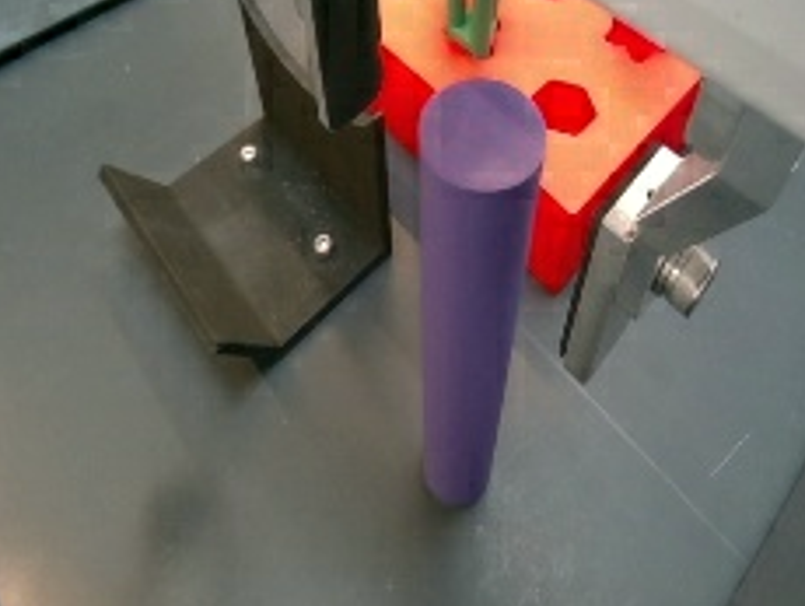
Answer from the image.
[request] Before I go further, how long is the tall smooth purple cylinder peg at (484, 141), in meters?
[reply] 0.14 m
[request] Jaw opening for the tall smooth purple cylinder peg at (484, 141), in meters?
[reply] 0.03 m
